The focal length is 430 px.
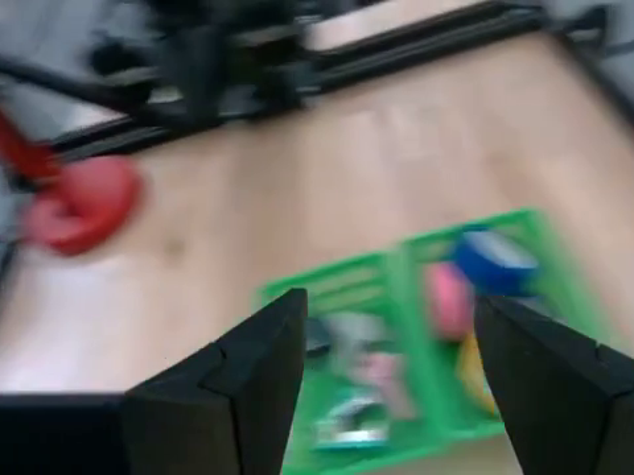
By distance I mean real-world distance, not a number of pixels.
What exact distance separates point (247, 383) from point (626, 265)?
1.221 feet

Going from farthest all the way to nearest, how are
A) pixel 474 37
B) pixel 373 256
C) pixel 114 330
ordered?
pixel 474 37
pixel 114 330
pixel 373 256

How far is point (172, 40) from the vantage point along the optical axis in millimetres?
360

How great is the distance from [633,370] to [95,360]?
466mm

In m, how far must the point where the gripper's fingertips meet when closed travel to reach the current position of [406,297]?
0.216

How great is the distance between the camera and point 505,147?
0.436m

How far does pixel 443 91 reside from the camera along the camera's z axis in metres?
0.515

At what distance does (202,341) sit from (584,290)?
0.337m

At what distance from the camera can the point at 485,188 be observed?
413 mm

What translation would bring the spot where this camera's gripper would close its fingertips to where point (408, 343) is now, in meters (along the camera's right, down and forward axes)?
(0.044, 0.055, 0.185)

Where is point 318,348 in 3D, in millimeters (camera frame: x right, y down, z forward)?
(2, 92, 353)

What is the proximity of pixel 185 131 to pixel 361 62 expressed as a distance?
259mm

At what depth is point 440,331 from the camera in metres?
0.302

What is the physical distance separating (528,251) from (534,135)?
180 millimetres

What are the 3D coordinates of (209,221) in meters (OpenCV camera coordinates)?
(-0.121, -0.019, 0.501)

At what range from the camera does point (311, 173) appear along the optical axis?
0.498 meters

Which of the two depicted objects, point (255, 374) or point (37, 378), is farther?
point (37, 378)

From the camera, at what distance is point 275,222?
469 mm

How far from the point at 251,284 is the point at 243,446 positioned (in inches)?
14.55

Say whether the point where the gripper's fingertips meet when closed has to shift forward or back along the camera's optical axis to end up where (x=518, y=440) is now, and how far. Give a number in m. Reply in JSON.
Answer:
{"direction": "back", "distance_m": 0.027}

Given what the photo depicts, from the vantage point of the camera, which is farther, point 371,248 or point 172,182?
point 172,182

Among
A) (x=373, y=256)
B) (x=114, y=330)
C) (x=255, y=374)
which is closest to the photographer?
(x=255, y=374)

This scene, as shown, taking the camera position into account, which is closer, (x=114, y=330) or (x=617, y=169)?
(x=617, y=169)

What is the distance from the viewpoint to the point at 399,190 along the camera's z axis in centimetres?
44.4

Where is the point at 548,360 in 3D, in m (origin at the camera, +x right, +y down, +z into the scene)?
(0.040, 0.021, 0.070)

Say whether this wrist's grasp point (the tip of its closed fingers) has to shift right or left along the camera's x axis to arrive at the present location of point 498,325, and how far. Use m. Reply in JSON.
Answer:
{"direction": "right", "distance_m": 0.018}

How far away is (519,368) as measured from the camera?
0.080 m
